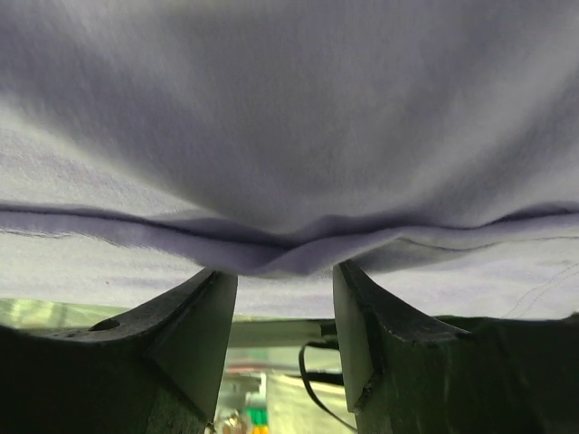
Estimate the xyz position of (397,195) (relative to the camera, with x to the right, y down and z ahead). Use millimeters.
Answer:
(32, -6, 114)

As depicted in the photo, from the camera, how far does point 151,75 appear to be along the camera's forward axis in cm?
7.6

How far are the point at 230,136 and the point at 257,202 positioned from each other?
0.028 m

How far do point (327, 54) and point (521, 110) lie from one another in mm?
50

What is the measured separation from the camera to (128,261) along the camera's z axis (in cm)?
14.7

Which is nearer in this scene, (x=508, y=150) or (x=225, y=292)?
(x=508, y=150)

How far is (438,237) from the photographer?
0.128m

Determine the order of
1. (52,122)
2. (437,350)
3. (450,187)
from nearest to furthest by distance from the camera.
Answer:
(437,350), (52,122), (450,187)

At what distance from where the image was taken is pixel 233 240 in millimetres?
139

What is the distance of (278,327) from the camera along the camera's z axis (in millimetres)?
300

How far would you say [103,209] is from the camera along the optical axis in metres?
0.125

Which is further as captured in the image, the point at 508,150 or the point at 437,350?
the point at 508,150

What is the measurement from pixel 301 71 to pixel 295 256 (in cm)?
8.0

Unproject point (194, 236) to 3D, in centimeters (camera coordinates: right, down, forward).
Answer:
(-3.9, 0.8, 13.5)

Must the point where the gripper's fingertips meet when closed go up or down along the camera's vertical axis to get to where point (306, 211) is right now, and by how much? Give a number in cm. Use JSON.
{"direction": "up", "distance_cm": 2.0}

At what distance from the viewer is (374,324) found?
0.076 m

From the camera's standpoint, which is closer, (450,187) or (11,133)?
(11,133)

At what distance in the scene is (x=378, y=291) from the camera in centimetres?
9.9

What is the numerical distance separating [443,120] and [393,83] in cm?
1.9

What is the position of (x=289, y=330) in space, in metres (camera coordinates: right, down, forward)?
(-0.006, 0.099, 0.305)

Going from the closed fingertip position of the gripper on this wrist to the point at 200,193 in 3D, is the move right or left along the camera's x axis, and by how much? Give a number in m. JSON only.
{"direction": "left", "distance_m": 0.025}

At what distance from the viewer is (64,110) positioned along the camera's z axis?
0.085 meters

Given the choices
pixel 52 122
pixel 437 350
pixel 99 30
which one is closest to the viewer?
pixel 437 350

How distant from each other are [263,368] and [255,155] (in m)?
0.673

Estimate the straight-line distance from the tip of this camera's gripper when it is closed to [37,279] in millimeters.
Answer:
119

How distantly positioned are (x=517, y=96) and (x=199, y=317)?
0.094 meters

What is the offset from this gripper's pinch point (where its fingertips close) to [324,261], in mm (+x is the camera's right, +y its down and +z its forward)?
(16, 0, -9)
